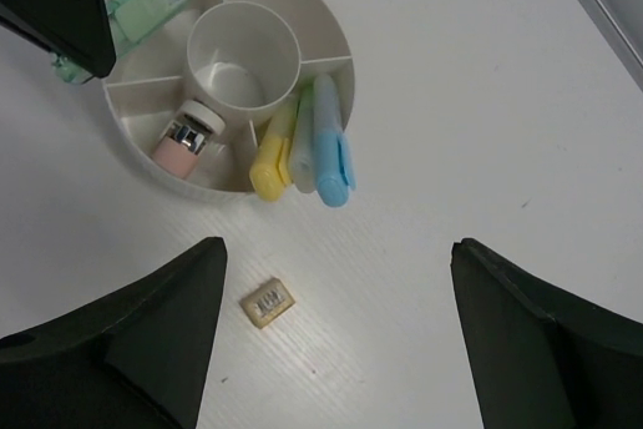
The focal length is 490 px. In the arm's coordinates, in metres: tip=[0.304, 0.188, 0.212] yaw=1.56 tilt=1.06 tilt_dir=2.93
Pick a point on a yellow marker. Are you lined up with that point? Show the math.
Yellow marker: at (269, 176)
Spot straight below the gripper: (236, 259)
Gap right in the picture ~ 0.000 m
Gap up in the picture ~ 0.041 m
Picture right, in the arm's axes = (cos(yaw), sin(yaw)) = (cos(1.56), sin(1.56)) = (0.011, 1.000)
Picture up, in the arm's axes = (-sin(yaw), cos(yaw)) = (-1.000, 0.011)
Move = gap right * picture right + gap up * picture up = 0.000 * (0.011, 1.000) + 0.041 * (-1.000, 0.011) = (-0.041, 0.000) m
New position = tip + move = (0.304, 0.188) + (-0.041, 0.000) = (0.263, 0.188) m
Length of the move = sqrt((-0.041)**2 + 0.000**2) = 0.041 m
Lined up (within 0.02 m)? 0.041 >= 0.02, so no
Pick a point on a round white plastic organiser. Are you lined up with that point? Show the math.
Round white plastic organiser: at (147, 85)
Spot straight below the gripper: (236, 259)
Gap right in the picture ~ -0.064 m
Gap up in the picture ~ 0.093 m
Picture right, in the arm's axes = (cos(yaw), sin(yaw)) = (cos(1.56), sin(1.56)) = (0.011, 1.000)
Picture up, in the arm's axes = (-sin(yaw), cos(yaw)) = (-1.000, 0.011)
Move = gap right * picture right + gap up * picture up = -0.064 * (0.011, 1.000) + 0.093 * (-1.000, 0.011) = (-0.094, -0.063) m
New position = tip + move = (0.304, 0.188) + (-0.094, -0.063) = (0.210, 0.125) m
Length of the move = sqrt((-0.094)**2 + (-0.063)**2) = 0.113 m
Lined up (within 0.02 m)? 0.113 >= 0.02, so no
